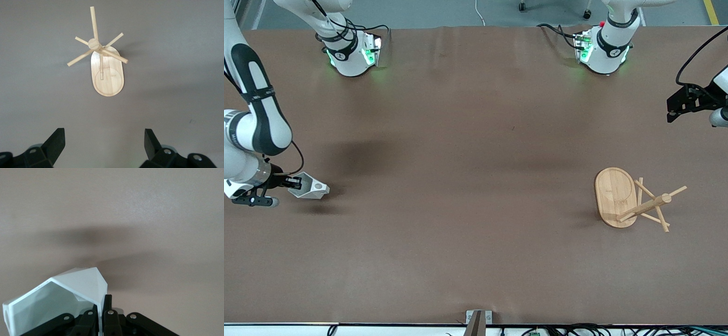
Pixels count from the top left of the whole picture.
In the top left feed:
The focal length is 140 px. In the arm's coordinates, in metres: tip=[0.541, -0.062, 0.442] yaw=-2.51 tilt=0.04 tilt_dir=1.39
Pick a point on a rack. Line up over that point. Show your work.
Rack: pixel (107, 74)
Spot straight below the gripper: (114, 88)
Offset right in the image ≈ -0.029 m
Offset up in the image ≈ 0.062 m
Image right, in the arm's axes = (cos(yaw), sin(yaw)) = (cos(-2.51), sin(-2.51)) = (-0.807, -0.590)
Image up, in the arm's axes = (-sin(yaw), cos(yaw)) = (0.590, -0.807)
Move = offset right · image right + offset up · image up = -0.029 · (-0.807, -0.590) + 0.062 · (0.590, -0.807) = (0.060, -0.033) m
New position = tip + move = (0.541, -0.062) + (0.060, -0.033) = (0.601, -0.095) m
Distance to move = √(0.060² + (-0.033)²) = 0.068 m
Lined up to begin with (within 0.02 m)? 0.068 ≥ 0.02, so no
